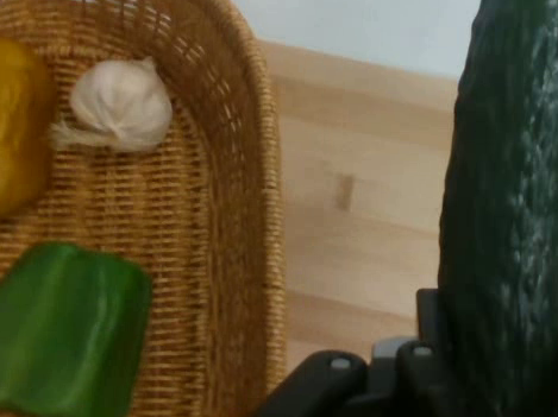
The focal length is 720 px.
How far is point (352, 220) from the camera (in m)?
0.407
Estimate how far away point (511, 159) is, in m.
0.152
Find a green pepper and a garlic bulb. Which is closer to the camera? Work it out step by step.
Green pepper: at (66, 335), depth ≈ 32.3 cm
Garlic bulb: at (120, 102), depth ≈ 36.3 cm
Comparison: 32.3 < 36.3
Answer: green pepper
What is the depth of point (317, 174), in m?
0.413
